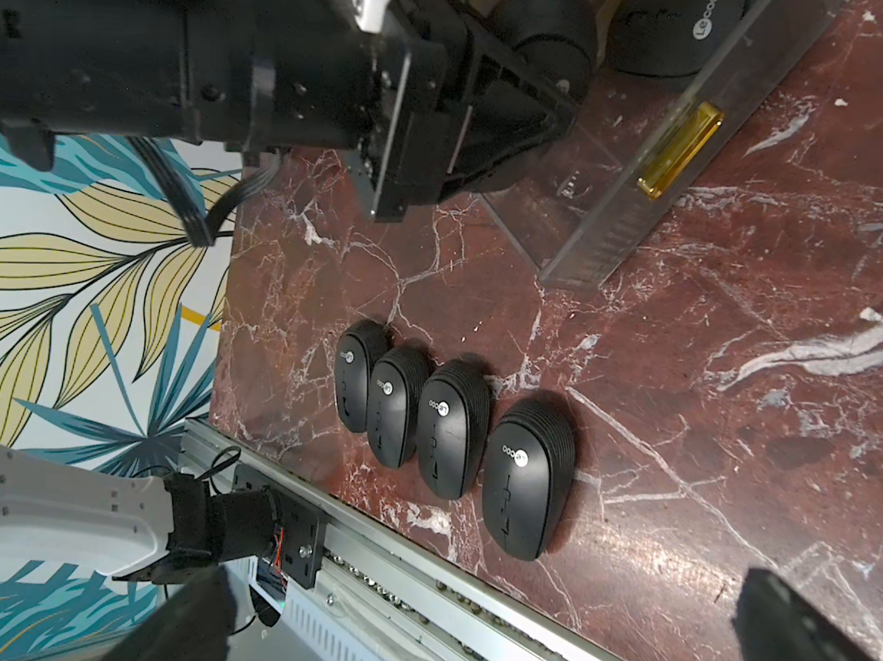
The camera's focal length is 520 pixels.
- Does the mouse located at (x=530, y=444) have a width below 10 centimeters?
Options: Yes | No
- Yes
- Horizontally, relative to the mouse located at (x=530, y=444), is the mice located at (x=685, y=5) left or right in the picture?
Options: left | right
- right
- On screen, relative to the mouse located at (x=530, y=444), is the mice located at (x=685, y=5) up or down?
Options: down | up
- up
